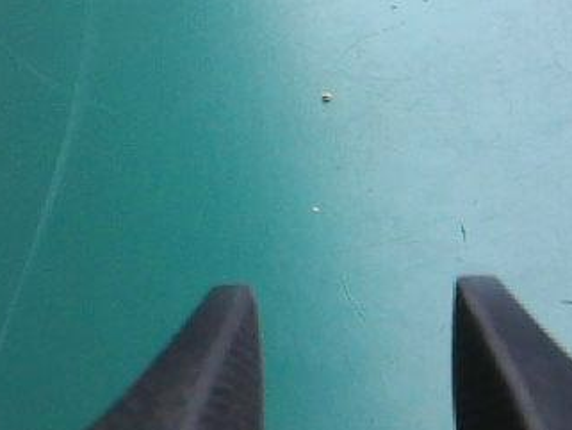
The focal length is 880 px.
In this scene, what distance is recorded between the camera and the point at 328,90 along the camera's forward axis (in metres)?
0.392

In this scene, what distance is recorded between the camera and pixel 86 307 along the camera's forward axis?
35.7 centimetres

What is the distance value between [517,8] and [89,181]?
209mm

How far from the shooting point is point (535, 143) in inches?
14.11

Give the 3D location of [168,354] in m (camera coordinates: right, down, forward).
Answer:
(-0.013, 0.015, 0.100)

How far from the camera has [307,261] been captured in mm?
349

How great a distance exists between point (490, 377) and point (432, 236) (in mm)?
255

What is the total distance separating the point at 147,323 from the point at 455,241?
0.122 m

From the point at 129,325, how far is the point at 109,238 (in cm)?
4.1

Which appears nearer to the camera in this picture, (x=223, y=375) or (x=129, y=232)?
(x=223, y=375)

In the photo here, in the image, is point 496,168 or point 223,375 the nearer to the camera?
point 223,375

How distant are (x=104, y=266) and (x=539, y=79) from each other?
20.0cm

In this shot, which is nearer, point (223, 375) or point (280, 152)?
point (223, 375)

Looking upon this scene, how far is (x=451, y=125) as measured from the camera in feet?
1.215

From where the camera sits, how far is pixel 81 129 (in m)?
0.404

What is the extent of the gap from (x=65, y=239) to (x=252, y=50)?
0.394 ft

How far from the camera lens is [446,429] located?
1.010 feet

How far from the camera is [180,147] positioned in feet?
1.279

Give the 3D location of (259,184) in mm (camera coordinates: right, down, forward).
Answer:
(-11, -13, 372)

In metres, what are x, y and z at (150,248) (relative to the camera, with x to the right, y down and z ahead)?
(-0.055, 0.013, 0.366)

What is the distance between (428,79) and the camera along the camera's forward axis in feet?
1.264
